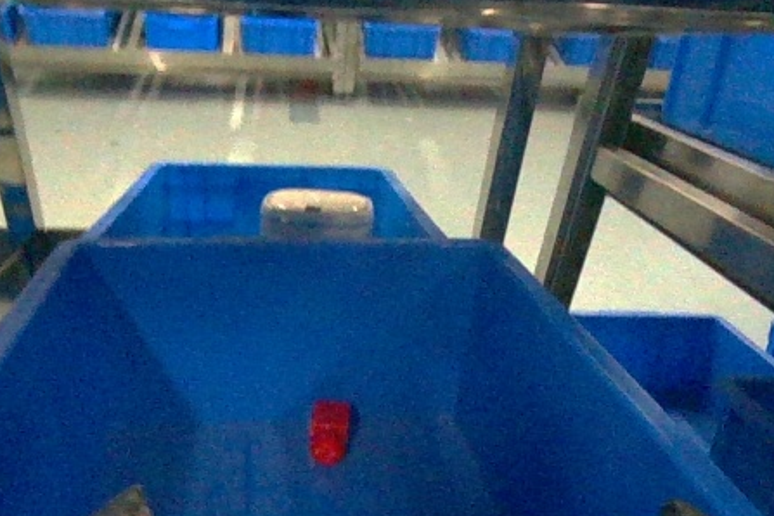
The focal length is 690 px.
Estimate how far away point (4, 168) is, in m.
0.912
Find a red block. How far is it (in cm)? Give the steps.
Pixel: (331, 432)
Edge pixels: (328, 465), (333, 401)
Apparent size = sqrt((333 - 328)^2 + (465 - 401)^2) = 64 px
Physical size: about 5.7 cm
Distance = focal length * physical size / apparent size = 690 * 5.7 / 64 = 61.5 cm
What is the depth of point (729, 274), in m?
0.673
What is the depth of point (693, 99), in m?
0.945
